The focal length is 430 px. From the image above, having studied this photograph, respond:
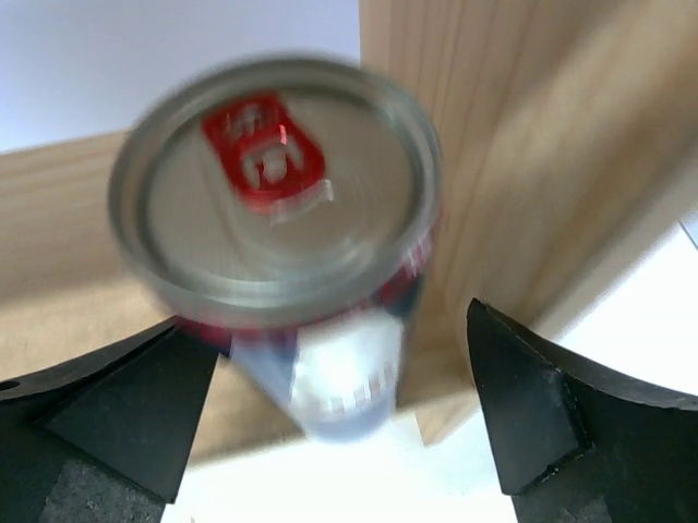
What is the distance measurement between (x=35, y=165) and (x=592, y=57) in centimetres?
28.9

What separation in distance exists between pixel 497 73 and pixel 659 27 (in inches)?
1.81

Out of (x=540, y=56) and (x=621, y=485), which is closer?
(x=621, y=485)

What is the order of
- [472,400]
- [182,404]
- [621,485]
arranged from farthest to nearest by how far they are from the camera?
[472,400] > [182,404] > [621,485]

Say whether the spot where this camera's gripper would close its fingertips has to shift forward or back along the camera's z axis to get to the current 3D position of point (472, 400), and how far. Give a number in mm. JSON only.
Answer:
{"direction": "forward", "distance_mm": 40}

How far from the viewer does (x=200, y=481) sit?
35.3 cm

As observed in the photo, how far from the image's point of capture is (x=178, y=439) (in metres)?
0.115

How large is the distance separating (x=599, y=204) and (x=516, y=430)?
5.6 centimetres

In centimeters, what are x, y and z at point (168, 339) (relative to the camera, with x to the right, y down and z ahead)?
(-4.8, 2.0, 10.9)

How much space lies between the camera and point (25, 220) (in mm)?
228

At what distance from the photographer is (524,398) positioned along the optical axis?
3.81 inches

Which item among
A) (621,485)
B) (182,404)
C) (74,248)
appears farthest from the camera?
(74,248)

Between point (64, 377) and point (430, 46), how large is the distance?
0.452ft

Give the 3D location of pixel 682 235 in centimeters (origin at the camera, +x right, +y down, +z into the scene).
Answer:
(34.4, -2.5, 45.0)

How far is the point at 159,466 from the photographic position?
104 millimetres

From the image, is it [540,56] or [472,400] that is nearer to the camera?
[540,56]

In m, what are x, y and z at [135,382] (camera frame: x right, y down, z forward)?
(-0.049, 0.027, 0.093)

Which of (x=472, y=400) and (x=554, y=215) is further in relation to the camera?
(x=472, y=400)

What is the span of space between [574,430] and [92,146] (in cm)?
28.4

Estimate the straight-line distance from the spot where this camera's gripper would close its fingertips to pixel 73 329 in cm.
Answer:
13.5

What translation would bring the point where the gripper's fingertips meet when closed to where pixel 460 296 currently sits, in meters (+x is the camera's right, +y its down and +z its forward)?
(0.046, -0.003, 0.022)

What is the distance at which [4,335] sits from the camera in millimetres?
195

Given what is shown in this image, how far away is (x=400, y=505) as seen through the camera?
0.339m

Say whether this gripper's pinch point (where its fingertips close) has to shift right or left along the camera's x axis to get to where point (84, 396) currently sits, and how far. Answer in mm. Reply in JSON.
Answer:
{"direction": "left", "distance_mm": 44}

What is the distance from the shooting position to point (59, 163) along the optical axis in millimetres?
247

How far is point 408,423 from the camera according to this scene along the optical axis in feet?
1.209

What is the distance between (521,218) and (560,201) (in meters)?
0.017
